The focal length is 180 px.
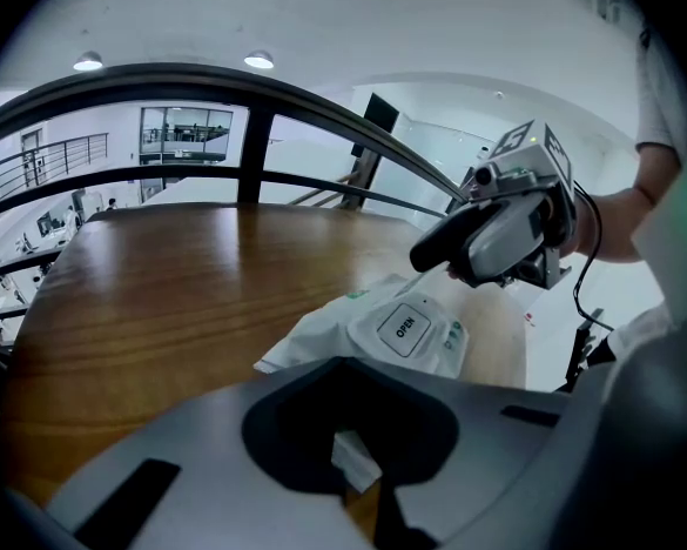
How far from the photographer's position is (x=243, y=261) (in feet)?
0.675

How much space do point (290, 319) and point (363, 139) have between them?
59.1 cm

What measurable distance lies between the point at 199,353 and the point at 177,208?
1.001 feet

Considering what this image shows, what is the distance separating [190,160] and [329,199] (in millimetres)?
5775

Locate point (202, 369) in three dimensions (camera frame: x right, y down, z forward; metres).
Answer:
(-0.102, 0.070, 0.099)

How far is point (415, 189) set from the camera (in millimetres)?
3379

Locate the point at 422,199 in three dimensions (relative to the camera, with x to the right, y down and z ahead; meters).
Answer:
(1.636, -1.567, 3.342)

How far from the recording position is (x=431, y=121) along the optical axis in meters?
2.814

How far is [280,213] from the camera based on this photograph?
0.362m

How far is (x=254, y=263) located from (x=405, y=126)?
4637mm

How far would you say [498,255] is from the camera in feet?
0.303

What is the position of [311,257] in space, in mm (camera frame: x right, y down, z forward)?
(-48, -26, 265)

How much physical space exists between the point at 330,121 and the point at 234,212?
1.186ft

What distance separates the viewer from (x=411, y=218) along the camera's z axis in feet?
11.881

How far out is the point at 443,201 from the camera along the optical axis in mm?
3075

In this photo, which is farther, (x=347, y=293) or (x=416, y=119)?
(x=416, y=119)

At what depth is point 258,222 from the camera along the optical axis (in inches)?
11.72

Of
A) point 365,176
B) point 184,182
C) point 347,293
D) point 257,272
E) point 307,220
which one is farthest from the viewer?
point 365,176

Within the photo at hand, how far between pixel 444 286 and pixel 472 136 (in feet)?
13.098

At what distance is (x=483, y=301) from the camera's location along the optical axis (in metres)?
0.362

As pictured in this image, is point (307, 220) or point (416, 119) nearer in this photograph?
point (307, 220)

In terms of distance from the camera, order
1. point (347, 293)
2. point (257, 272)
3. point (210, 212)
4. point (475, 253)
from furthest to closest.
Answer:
point (210, 212) → point (347, 293) → point (257, 272) → point (475, 253)

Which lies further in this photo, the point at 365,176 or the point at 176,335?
the point at 365,176
